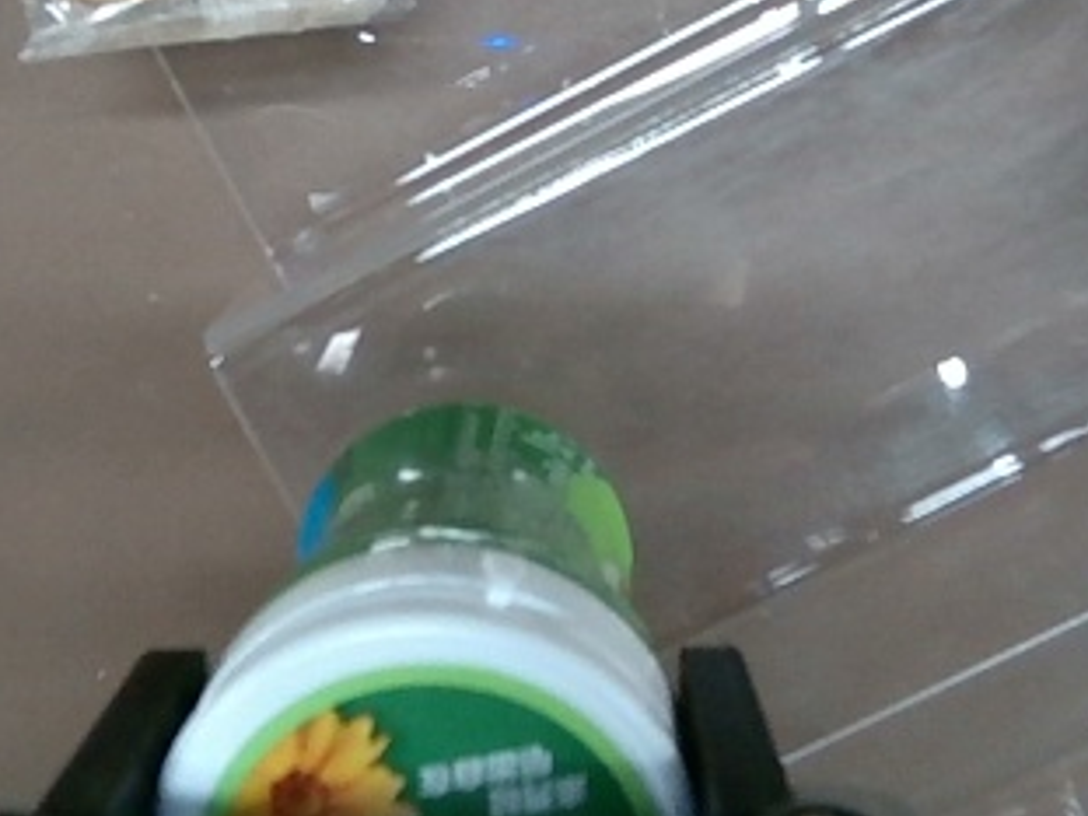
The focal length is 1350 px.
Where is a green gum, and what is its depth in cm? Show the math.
Position in the image: (421, 796)
Edge pixels: (176, 738), (676, 738)
Size in pixels = 676 - 176 = 500 px
True size ≈ 4.6 cm
Depth = focal length * true size / size in pixels = 1350 * 4.6 / 500 = 12.4 cm
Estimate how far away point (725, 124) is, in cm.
28.5
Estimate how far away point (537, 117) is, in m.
0.288
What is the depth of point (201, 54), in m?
0.288
